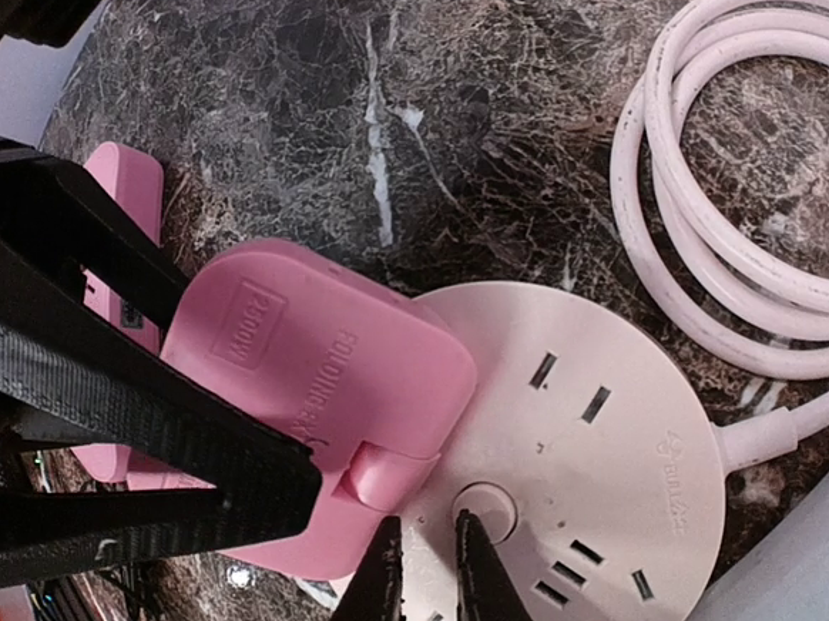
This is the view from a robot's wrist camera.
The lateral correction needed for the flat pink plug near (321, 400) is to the left.
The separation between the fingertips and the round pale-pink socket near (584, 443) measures 3.7 cm.
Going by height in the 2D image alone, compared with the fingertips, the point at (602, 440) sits higher.
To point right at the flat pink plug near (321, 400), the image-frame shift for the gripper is up.
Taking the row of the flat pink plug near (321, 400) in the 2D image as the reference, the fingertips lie below it.
